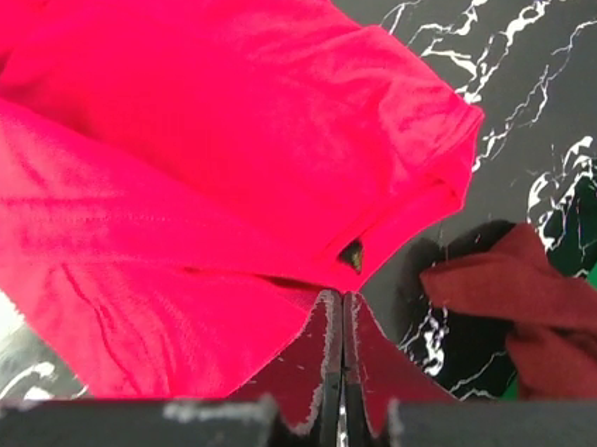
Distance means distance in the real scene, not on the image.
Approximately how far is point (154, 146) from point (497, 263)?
20.5cm

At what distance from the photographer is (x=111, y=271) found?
10.92 inches

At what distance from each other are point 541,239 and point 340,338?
0.963ft

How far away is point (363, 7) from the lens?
0.326 metres

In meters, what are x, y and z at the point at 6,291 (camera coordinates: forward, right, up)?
(0.274, -0.139, -0.033)

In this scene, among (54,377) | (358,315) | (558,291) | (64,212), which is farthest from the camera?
(558,291)

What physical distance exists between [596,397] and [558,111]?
0.206 m

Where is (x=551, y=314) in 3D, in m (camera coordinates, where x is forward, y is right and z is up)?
(0.302, 0.144, -0.052)

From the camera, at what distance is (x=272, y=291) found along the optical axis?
29.3 centimetres

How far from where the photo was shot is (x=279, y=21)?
29.8cm

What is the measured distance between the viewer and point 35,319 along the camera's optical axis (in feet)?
0.913

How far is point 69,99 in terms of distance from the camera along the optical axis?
0.272 m

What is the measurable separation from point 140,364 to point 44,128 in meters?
0.123

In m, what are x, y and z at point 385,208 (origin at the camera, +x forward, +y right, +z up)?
(0.335, 0.053, 0.009)

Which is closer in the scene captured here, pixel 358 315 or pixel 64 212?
pixel 358 315

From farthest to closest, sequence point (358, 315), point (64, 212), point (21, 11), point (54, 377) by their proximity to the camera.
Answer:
point (54, 377) > point (21, 11) > point (64, 212) > point (358, 315)

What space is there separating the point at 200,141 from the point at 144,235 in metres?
0.069

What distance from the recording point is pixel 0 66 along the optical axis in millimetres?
259

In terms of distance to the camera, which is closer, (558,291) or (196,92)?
(196,92)

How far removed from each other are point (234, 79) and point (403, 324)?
18.6 cm

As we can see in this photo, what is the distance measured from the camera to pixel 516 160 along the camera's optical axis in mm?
378

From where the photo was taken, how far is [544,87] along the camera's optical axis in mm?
380
